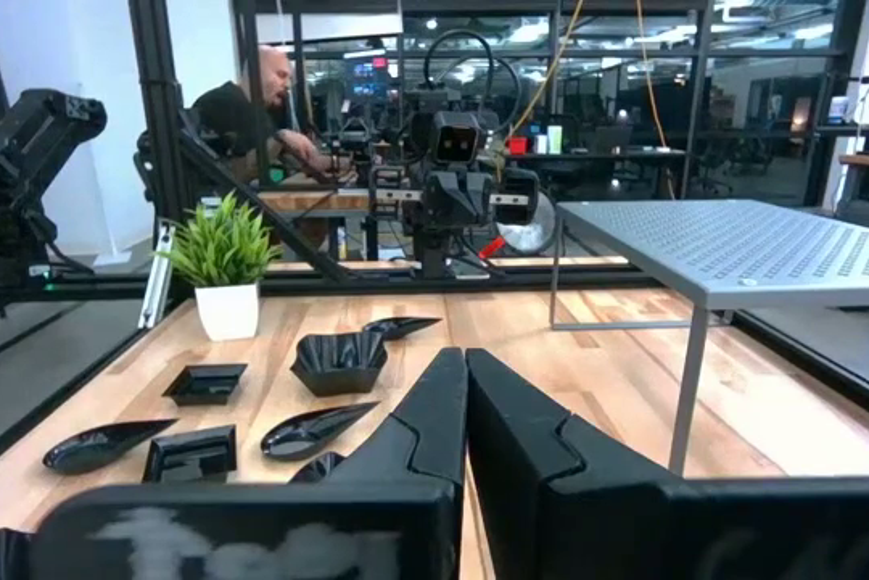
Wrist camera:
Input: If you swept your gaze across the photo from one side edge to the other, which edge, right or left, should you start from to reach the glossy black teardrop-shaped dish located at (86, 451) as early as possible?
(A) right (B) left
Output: B
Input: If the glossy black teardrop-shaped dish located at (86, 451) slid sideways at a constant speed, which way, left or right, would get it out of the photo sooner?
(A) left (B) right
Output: A
